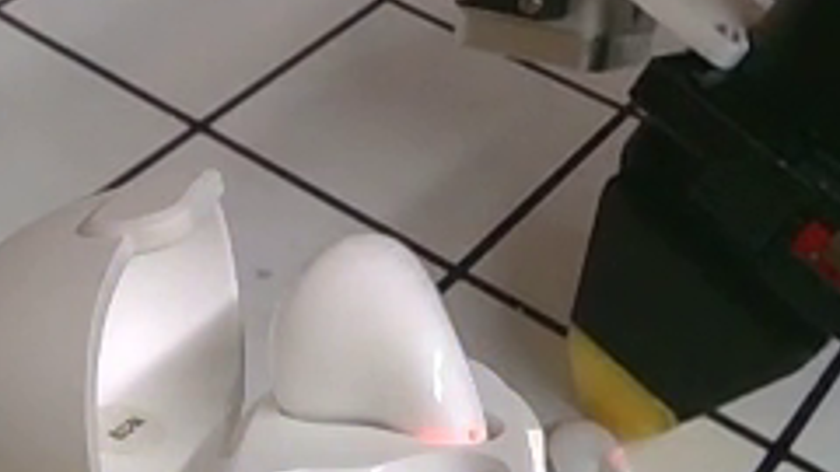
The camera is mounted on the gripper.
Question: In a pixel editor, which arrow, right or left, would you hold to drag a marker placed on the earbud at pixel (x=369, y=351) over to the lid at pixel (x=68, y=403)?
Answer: left

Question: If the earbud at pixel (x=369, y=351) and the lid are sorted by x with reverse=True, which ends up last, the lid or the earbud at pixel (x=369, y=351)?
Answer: the lid

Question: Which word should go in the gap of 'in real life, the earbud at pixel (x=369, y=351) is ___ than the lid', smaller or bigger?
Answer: smaller

